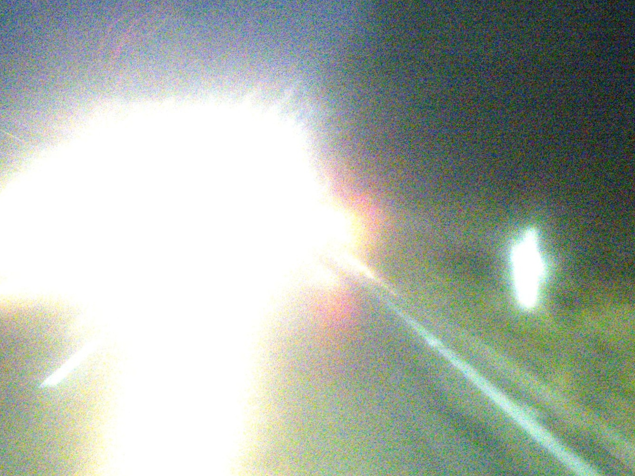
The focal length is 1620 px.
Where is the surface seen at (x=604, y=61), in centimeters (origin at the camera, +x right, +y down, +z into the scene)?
(647, -395, 3644)

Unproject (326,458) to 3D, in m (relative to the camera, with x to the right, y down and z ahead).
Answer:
(0.05, 1.27, 9.40)

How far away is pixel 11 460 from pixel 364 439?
7.48 ft

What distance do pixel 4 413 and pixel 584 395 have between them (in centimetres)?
395

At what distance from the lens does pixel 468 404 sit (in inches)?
463

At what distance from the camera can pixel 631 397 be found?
10319mm

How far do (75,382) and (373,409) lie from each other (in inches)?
128

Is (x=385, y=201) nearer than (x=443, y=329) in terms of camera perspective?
No

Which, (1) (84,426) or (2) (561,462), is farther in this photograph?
(1) (84,426)

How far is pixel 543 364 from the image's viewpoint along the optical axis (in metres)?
13.1

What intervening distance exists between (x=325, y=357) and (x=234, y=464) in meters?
6.02

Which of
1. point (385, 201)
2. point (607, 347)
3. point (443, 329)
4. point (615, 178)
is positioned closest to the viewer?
point (607, 347)

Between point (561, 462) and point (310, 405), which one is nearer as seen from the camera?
point (561, 462)

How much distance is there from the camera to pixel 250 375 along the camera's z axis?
13331mm

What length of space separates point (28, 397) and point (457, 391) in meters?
3.29

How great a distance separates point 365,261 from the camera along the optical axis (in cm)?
2980

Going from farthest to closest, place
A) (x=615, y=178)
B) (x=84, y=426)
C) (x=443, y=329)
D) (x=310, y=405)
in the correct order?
(x=615, y=178) > (x=443, y=329) > (x=310, y=405) > (x=84, y=426)

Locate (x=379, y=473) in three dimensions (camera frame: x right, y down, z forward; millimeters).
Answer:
(326, 1240, 8569)

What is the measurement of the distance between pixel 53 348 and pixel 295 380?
368 cm

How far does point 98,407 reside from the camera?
1122cm

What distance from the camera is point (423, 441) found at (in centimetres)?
996

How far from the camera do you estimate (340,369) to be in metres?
13.5

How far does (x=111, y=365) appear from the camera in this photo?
1397 cm
